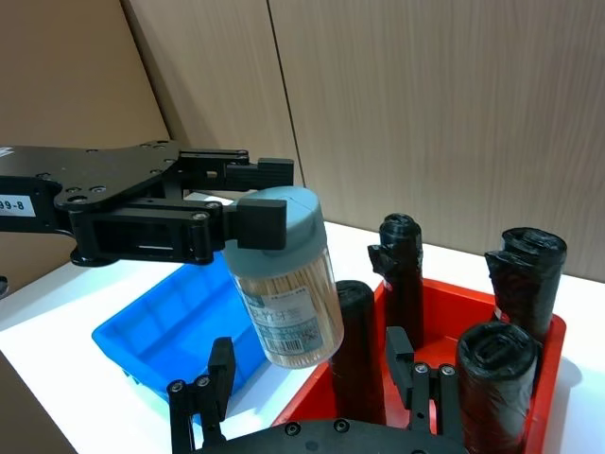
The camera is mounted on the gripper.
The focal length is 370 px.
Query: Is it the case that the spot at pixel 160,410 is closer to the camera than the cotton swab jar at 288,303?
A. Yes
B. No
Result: B
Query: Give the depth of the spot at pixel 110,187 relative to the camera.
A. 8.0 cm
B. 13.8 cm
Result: B
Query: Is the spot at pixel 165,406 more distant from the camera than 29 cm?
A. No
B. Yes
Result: B
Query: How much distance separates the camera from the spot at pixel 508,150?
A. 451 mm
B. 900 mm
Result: A
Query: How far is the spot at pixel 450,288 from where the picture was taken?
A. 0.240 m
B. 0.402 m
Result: B
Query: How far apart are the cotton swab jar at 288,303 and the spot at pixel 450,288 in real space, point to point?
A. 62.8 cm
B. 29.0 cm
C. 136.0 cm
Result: B
